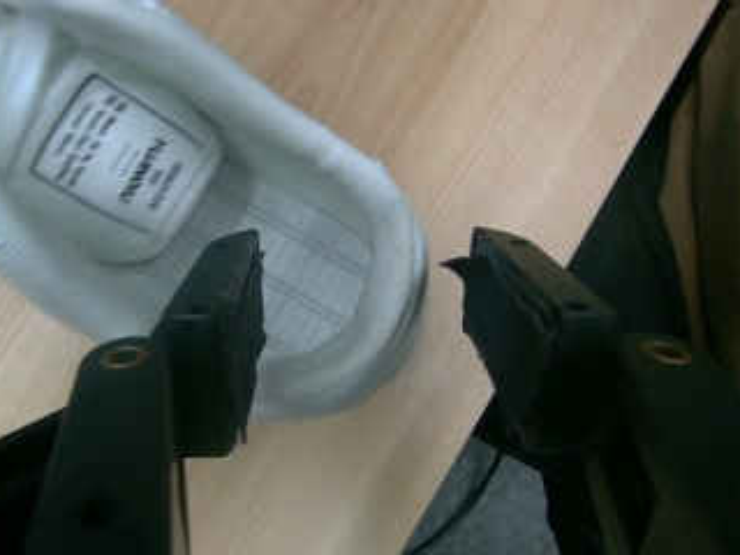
<question>So is the surface at (650, 223) further from the camera than 20 cm, would you say? (Y/N)</question>
<answer>Y.</answer>
<question>depth from camera for the surface at (398, 82)</question>
<answer>20.8 cm.</answer>
<question>For the log: distance between the surface at (200, 514) and the surface at (190, 77)?</question>
<answer>16.0 cm.</answer>
<question>Distance, the surface at (650, 223) to the surface at (283, 426)?</question>
<answer>21.7 cm.</answer>
<question>Depth reading at the surface at (593, 410)?</question>
<answer>8.3 cm.</answer>
